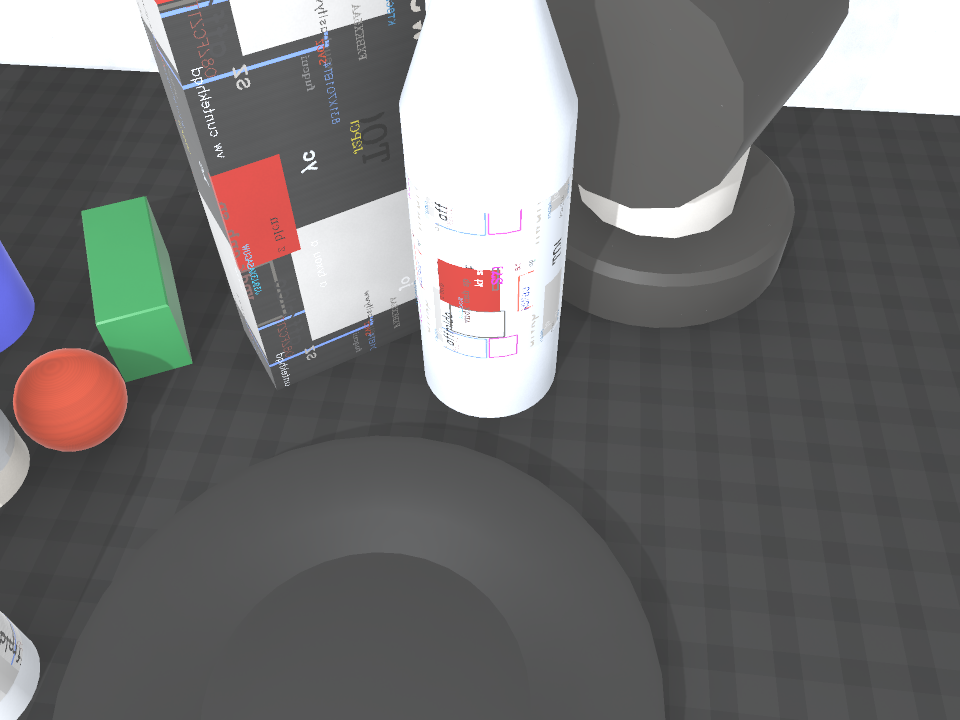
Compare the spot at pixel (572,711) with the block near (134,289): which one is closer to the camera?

The spot at pixel (572,711)

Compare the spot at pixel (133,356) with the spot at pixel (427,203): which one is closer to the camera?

The spot at pixel (427,203)

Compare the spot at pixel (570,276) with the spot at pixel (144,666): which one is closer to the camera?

The spot at pixel (144,666)

